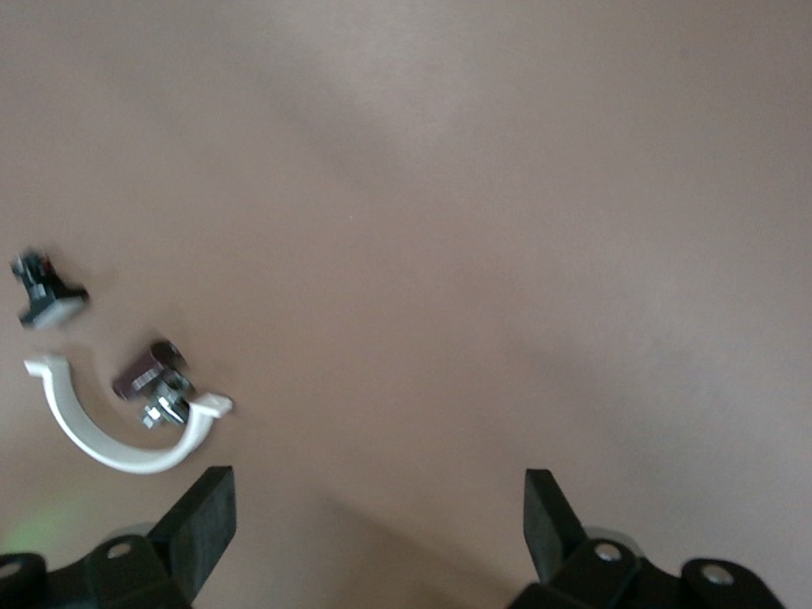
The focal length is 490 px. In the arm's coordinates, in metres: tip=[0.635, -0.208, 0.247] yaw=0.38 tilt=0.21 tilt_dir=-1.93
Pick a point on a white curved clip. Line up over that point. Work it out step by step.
White curved clip: pixel (52, 368)
Where the gripper would land: (439, 313)
Offset right in the picture ~ -0.366 m
Offset up in the picture ~ -0.059 m
Picture right, in the arm's axes = (cos(yaw), sin(yaw)) = (cos(0.38), sin(0.38)) = (0.929, 0.371)
Picture up, in the arm's axes = (-sin(yaw), cos(yaw)) = (-0.371, 0.929)
Move = offset right * picture right + offset up * picture up = -0.366 * (0.929, 0.371) + (-0.059) * (-0.371, 0.929) = (-0.318, -0.191) m
New position = tip + move = (0.635, -0.208) + (-0.318, -0.191) = (0.317, -0.399) m
Length of the move = sqrt((-0.318)**2 + (-0.191)**2) = 0.371 m
Lined up to begin with (within 0.02 m)? 0.371 >= 0.02, so no
